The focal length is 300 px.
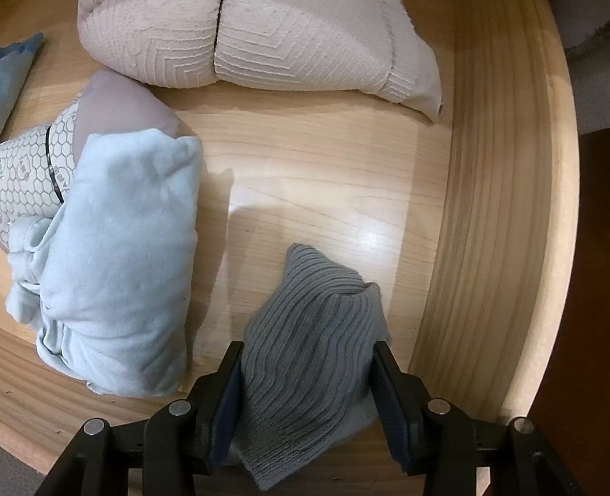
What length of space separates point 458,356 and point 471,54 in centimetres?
17.4

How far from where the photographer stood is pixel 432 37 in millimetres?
156

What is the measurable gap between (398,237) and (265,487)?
0.15m

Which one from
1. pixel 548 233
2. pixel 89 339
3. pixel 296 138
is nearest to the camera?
pixel 548 233

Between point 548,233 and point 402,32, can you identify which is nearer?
point 548,233

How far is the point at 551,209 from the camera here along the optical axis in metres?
0.08

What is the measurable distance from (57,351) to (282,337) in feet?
0.45

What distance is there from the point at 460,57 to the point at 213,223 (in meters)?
0.19

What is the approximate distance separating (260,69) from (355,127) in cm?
6.7

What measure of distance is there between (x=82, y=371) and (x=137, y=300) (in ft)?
0.21

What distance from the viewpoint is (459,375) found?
11.9 centimetres

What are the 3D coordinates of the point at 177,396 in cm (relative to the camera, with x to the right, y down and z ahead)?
(-8.0, 9.1, 15.8)

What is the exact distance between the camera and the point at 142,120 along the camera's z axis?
0.362 ft

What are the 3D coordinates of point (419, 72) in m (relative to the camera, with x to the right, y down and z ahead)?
(0.057, -0.089, 0.124)

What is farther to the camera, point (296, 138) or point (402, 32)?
point (296, 138)

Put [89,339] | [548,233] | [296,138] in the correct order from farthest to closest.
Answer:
[296,138] > [89,339] > [548,233]

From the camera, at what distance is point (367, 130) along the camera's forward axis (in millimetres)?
161

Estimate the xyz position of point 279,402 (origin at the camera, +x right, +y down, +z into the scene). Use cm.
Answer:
(-0.9, 5.4, 9.5)

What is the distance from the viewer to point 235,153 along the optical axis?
15.6 cm

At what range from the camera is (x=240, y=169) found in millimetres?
157

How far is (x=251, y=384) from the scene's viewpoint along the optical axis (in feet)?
0.32

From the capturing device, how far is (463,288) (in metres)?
0.13
